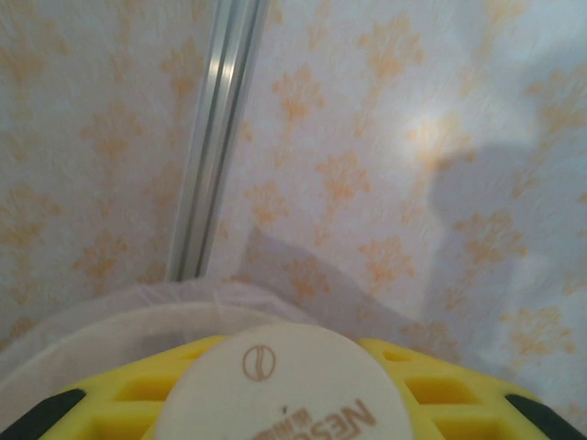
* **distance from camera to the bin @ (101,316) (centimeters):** 24.6
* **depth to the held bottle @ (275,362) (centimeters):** 6.0
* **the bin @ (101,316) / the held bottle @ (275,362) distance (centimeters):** 23.0
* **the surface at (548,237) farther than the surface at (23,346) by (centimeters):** 8.9
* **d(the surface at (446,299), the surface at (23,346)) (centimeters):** 33.3
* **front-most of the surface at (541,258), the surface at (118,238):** surface at (541,258)
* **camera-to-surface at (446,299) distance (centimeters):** 34.3
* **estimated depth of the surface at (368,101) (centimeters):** 33.1
